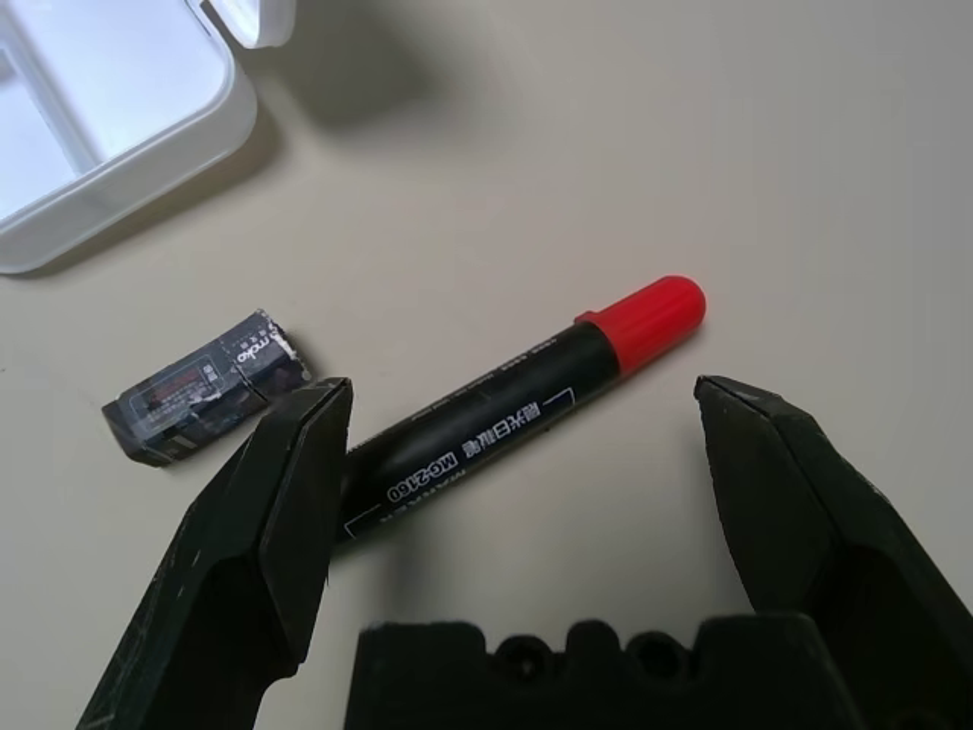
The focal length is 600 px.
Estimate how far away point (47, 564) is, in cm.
13.4
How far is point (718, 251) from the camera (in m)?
0.17
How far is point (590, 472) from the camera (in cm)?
15.6
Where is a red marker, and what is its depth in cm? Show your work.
Location: (494, 418)
Endpoints: (492, 372), (531, 437)
Apparent span = sqrt((531 - 492)^2 + (437 - 372)^2) = 76 px
Actual span ≈ 1.9 cm
Depth = focal length * actual span / apparent span = 600 * 1.9 / 76 = 15.0 cm
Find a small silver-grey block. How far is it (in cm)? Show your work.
Location: (206, 388)
Endpoints: (120, 446), (289, 344)
Apparent span = sqrt((289 - 120)^2 + (446 - 344)^2) = 197 px
Actual span ≈ 4.4 cm
Depth = focal length * actual span / apparent span = 600 * 4.4 / 197 = 13.4 cm
